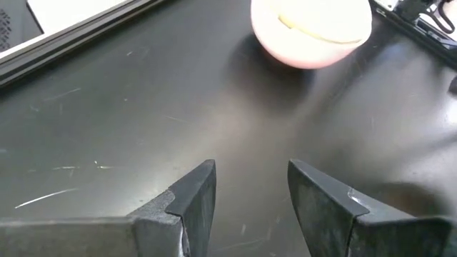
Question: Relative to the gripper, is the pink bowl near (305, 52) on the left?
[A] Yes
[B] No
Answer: B

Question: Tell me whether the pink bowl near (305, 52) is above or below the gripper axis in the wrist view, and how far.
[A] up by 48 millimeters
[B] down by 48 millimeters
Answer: A

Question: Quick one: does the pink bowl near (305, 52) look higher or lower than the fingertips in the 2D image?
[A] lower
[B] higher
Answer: B

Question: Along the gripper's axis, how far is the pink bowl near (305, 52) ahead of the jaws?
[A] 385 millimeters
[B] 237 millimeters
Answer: B

